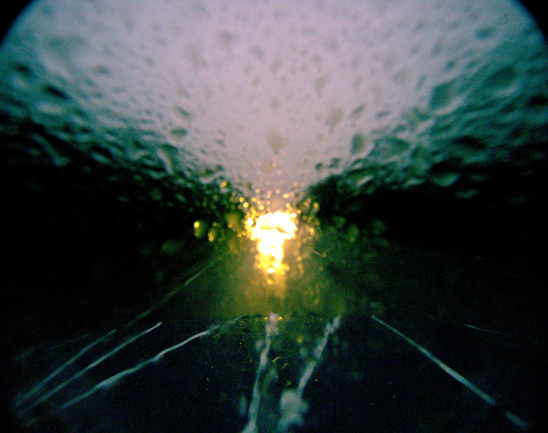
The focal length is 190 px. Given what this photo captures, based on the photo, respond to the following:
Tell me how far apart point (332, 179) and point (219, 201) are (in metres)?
22.9

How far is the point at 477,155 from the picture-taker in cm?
1210

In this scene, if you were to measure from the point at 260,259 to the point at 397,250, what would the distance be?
6.28 m

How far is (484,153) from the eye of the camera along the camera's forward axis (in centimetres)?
1278

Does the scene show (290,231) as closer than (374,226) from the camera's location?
No

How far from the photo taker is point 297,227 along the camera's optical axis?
2820cm

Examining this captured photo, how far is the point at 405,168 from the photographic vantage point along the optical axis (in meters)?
23.2

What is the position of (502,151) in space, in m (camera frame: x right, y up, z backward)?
(12.20, 3.57, -10.30)

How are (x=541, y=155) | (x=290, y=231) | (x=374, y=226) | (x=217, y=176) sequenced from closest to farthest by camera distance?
(x=541, y=155) < (x=374, y=226) < (x=290, y=231) < (x=217, y=176)

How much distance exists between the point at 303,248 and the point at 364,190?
24616mm

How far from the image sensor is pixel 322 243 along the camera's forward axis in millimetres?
11763

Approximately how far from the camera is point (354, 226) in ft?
73.8

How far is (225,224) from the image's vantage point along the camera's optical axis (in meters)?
28.7

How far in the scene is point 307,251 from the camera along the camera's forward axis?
9.18 meters

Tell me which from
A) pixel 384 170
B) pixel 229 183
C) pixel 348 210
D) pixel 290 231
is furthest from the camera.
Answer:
pixel 229 183

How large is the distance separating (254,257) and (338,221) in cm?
2467

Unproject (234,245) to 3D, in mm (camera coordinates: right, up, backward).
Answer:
(-2510, -1670, -11813)

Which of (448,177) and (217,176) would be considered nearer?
(448,177)

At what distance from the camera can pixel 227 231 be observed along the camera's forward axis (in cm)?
2718

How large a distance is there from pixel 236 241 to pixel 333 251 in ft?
23.9

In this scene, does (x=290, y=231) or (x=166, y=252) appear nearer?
(x=166, y=252)

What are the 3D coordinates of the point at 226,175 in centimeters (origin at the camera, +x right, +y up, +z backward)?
(-1731, 1538, -6870)

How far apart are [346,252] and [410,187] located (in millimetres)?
10362
